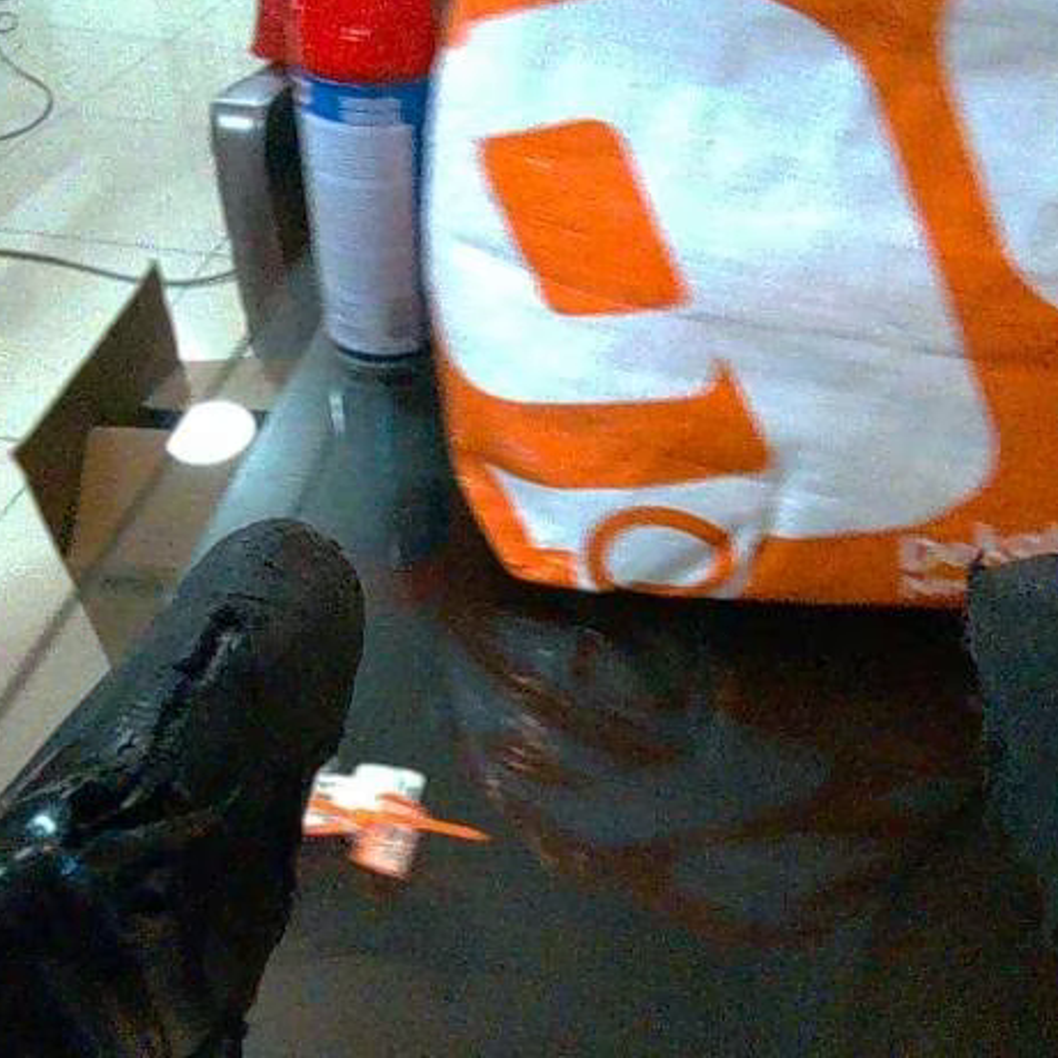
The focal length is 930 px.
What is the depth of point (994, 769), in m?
0.096
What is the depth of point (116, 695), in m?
0.066
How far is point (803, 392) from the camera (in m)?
0.290
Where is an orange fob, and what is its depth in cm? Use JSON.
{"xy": [385, 808], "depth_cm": 30.2}
